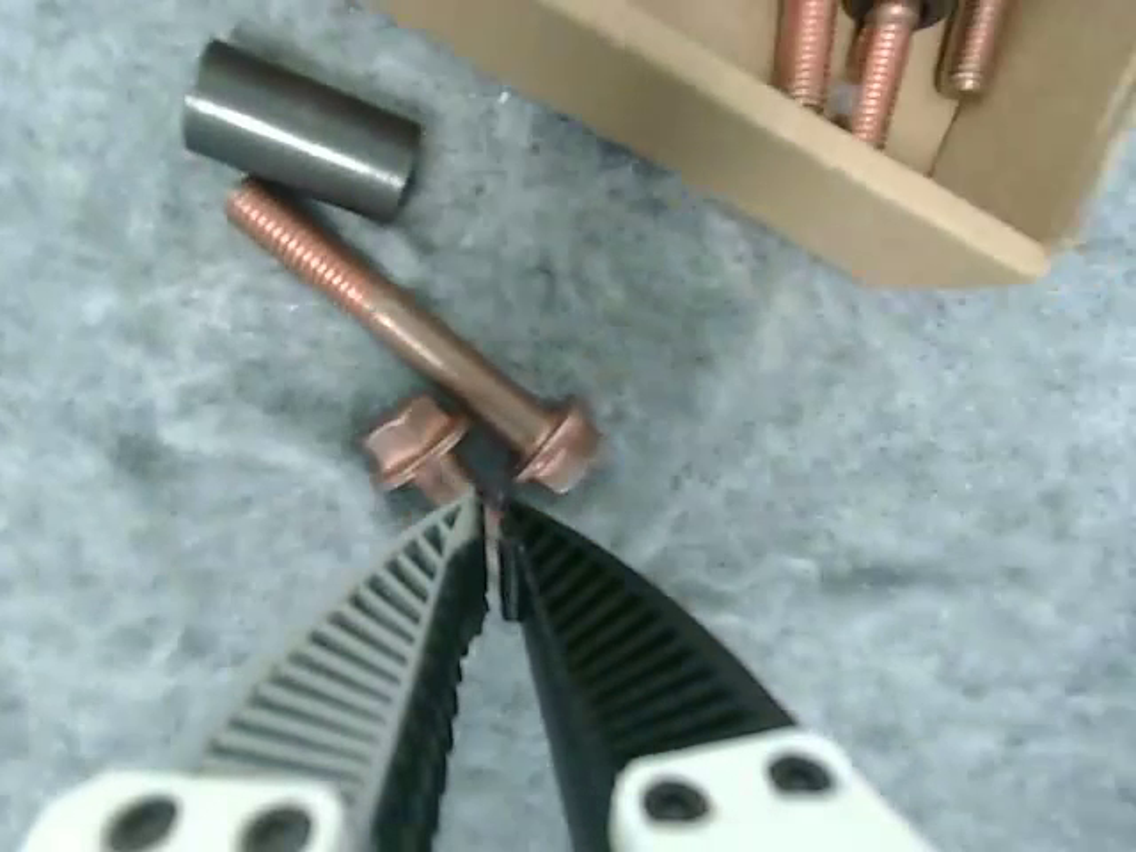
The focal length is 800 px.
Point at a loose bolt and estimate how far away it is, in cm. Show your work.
Pixel: (400, 329)
Endpoints: (227, 215), (588, 470)
Apparent size = √((588 − 227)² + (470 − 215)²) = 442 px
Actual size ≈ 7.5 cm
Depth = focal length × actual size / apparent size = 800 × 7.5 / 442 = 13.6 cm
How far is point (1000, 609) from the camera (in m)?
0.160
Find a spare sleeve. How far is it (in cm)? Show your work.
Pixel: (300, 130)
Endpoints: (281, 185), (324, 84)
Apparent size = √((324 − 281)² + (185 − 84)²) = 110 px
Actual size ≈ 1.7 cm
Depth = focal length × actual size / apparent size = 800 × 1.7 / 110 = 12.4 cm
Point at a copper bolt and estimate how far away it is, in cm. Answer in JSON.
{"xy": [418, 444], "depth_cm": 13.7}
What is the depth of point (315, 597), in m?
0.143
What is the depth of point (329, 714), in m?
0.086
